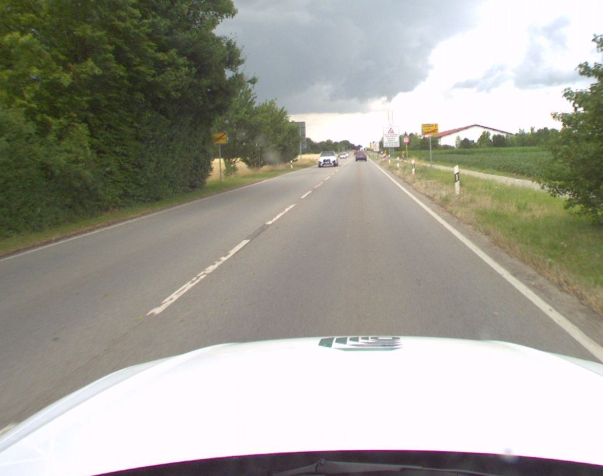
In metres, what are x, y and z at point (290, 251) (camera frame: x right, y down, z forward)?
(-0.13, 0.17, 7.91)

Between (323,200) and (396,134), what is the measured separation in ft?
150

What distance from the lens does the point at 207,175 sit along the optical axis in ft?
83.9

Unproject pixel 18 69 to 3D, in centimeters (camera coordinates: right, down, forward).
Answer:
(-682, -409, 1234)

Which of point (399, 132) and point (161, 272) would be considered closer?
point (161, 272)

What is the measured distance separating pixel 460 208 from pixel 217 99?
40.2 ft

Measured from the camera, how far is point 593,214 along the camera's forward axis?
8594 millimetres

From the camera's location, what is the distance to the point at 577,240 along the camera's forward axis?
7145 mm

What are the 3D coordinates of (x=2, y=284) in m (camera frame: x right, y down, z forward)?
(-3.71, 0.51, 6.89)

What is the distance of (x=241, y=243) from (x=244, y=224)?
262cm

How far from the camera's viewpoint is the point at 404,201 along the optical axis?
15207mm

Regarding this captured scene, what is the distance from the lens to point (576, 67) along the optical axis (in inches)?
221

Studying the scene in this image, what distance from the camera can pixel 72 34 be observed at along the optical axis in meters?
14.4

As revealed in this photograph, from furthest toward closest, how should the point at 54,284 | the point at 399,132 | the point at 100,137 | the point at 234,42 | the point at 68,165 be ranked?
1. the point at 399,132
2. the point at 234,42
3. the point at 100,137
4. the point at 68,165
5. the point at 54,284

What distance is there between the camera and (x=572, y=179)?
7912 millimetres

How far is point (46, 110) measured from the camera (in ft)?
41.7

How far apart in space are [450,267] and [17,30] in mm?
12509

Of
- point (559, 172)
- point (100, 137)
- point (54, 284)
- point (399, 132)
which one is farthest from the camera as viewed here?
point (399, 132)

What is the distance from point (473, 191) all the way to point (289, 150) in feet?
131

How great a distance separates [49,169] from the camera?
12.5 m

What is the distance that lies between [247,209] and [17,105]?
6121 millimetres

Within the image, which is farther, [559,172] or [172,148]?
[172,148]

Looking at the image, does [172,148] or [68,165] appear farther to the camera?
[172,148]
